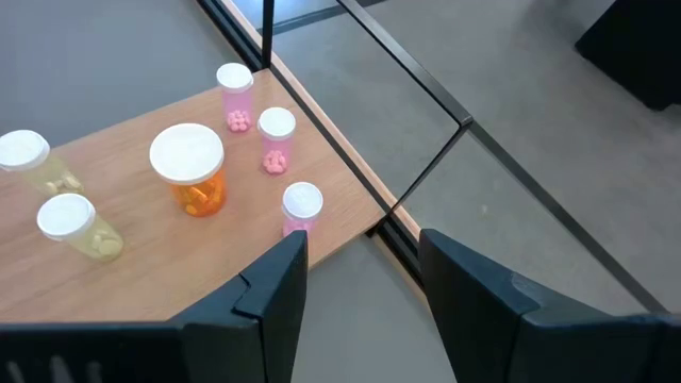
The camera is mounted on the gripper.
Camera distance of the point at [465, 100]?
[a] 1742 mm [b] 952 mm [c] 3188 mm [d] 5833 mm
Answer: a
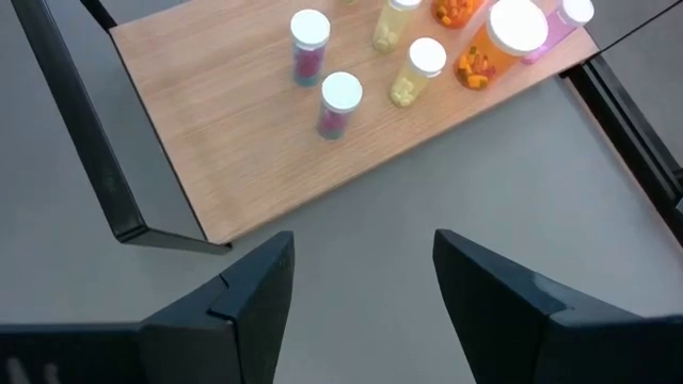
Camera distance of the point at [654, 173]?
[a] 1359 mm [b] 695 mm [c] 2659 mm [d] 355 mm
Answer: d
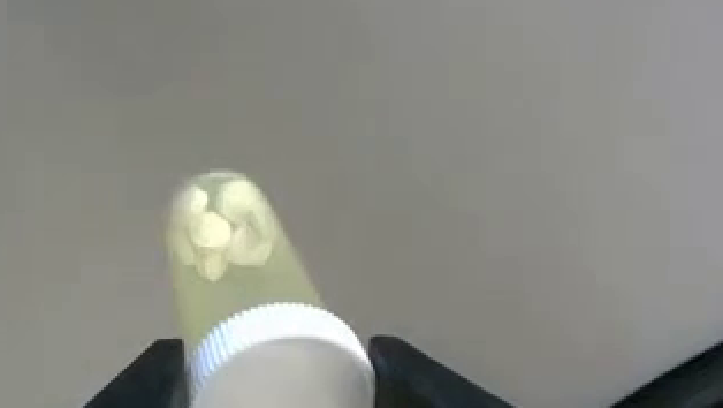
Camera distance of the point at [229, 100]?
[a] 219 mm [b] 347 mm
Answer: a
